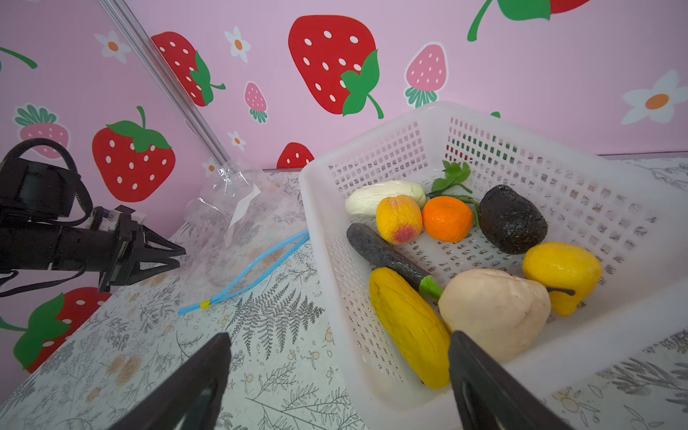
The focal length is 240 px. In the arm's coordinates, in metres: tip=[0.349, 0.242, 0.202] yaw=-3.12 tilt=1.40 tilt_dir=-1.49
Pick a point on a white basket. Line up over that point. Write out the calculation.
White basket: at (610, 211)
Going straight down, the gripper lands at: (385, 414)
Offset right in the picture ≈ 0.216 m
Offset up in the picture ≈ 0.118 m
Picture right, in the arm's axes = (cos(yaw), sin(yaw)) = (cos(-3.12), sin(-3.12)) = (-1.000, -0.022)
Picture up, in the arm's axes = (-sin(yaw), cos(yaw)) = (0.022, -1.000)
Move = offset right × picture right + offset up × picture up = 0.216 × (-1.000, -0.022) + 0.118 × (0.022, -1.000) = (-0.213, -0.123) m
New position = tip + move = (0.349, 0.242) + (-0.213, -0.123) = (0.136, 0.119) m
Length of the move = √((-0.213)² + (-0.123)²) = 0.246 m
Already lined up (within 0.02 m)? 0.246 ≥ 0.02, so no
